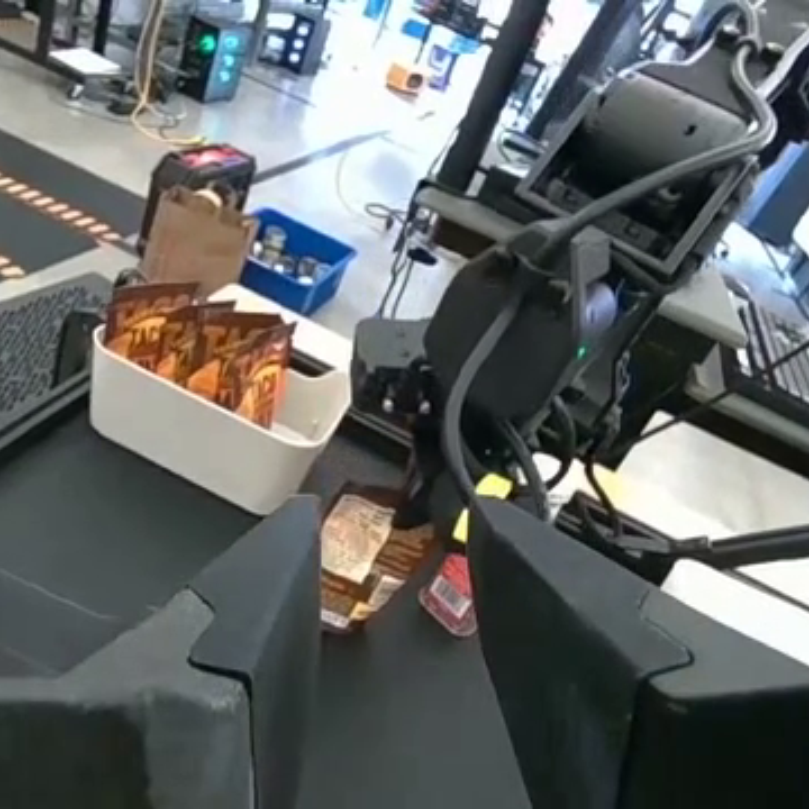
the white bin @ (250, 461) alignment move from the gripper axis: 6.5 centimetres left and 16.3 centimetres down
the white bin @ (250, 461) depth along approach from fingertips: 39.8 centimetres
